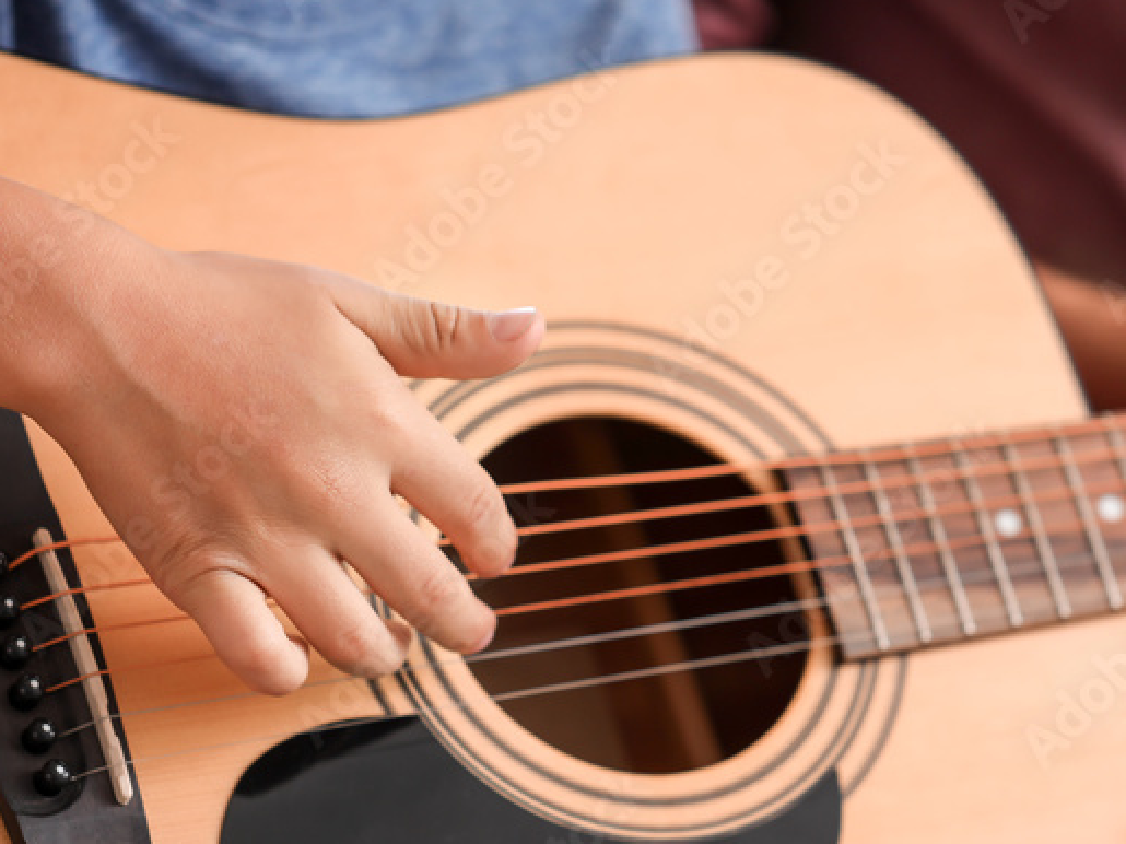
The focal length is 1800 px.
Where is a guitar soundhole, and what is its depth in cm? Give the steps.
Pixel: (641, 602)
Edge pixels: (567, 423), (711, 764)
Span in the image = √((711 - 567)² + (764 - 423)²) = 370 px
Actual span ≈ 11.2 cm
Distance = focal length · actual span / span in the image = 1800 · 11.2 / 370 = 54.5 cm
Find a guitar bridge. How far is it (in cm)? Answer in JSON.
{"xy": [38, 687], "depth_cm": 41.6}
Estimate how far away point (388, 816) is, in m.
0.440
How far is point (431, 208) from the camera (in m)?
0.486
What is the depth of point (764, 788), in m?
0.472
